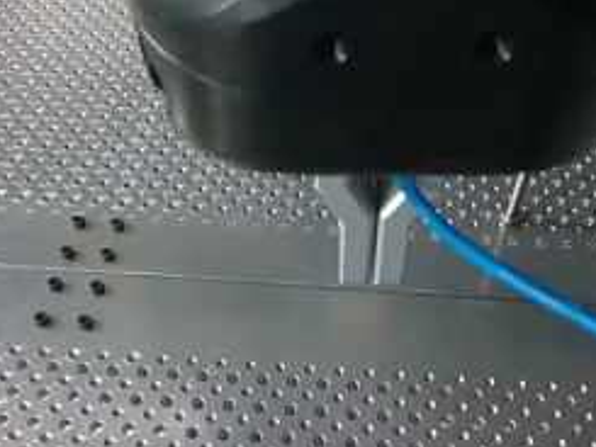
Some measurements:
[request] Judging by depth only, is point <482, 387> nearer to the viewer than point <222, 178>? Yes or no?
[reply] yes
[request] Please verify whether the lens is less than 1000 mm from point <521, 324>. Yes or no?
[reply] yes
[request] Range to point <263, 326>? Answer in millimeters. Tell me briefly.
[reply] It's about 516 mm away.
